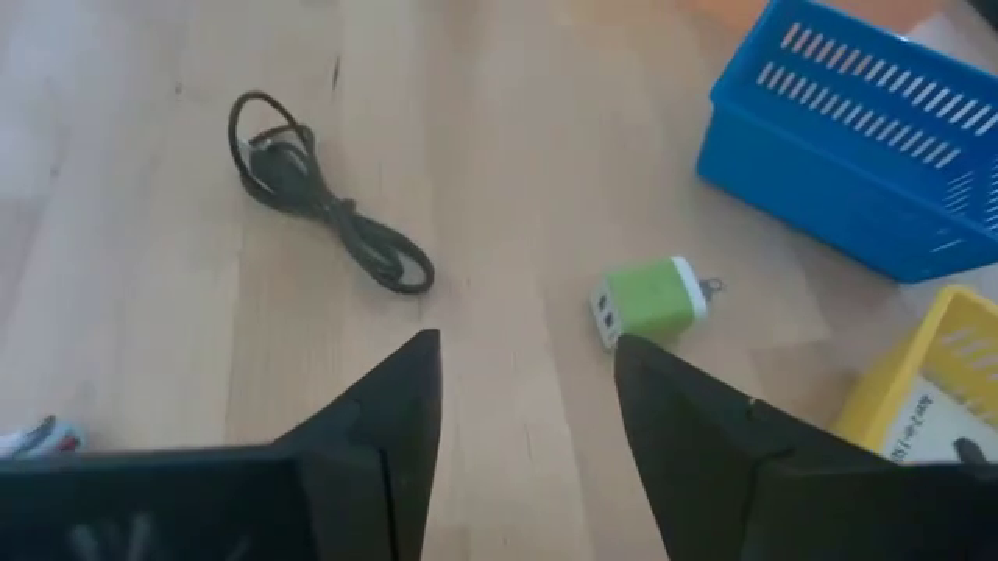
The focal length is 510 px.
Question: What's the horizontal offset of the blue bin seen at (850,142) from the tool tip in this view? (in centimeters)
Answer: 20.6 to the right

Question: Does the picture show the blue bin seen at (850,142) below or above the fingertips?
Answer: above

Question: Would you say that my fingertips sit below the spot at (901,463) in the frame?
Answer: no

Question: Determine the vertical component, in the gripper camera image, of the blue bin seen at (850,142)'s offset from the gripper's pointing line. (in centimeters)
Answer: 2.5 up

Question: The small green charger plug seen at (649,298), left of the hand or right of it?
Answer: right

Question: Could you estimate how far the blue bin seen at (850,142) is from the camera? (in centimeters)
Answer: 30.9

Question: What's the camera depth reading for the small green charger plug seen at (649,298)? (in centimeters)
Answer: 21.5

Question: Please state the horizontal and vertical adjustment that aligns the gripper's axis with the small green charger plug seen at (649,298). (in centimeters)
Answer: 5.3 to the right; 2.7 down

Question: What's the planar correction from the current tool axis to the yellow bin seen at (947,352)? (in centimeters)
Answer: 17.6 to the right; 4.7 down

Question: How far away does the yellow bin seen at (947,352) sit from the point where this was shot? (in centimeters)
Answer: 21.0

